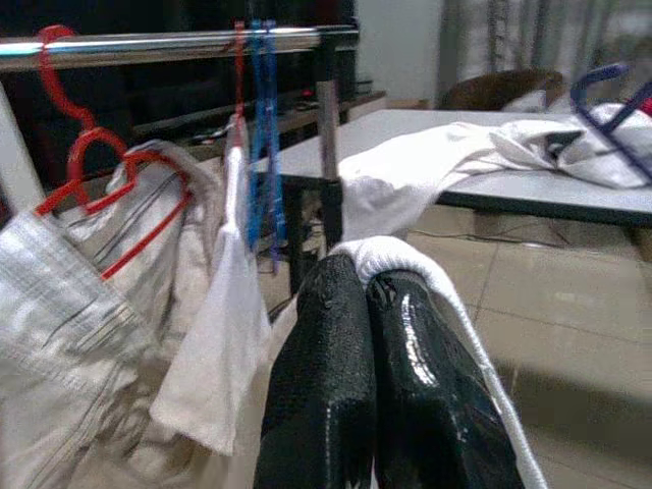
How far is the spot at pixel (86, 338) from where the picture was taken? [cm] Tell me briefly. Around 28.6 cm.
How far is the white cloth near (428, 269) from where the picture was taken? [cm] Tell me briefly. Around 9.0 cm.
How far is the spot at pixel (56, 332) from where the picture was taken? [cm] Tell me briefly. Around 27.0 cm.
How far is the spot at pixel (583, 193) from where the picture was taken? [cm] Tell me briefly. Around 52.9 cm.
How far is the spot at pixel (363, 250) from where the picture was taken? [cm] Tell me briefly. Around 9.1 cm.
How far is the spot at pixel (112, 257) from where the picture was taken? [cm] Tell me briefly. Around 34.2 cm.
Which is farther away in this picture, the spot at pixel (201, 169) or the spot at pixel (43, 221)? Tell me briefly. Probably the spot at pixel (201, 169).
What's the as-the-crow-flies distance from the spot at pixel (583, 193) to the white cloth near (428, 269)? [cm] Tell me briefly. Approximately 53.8 cm.
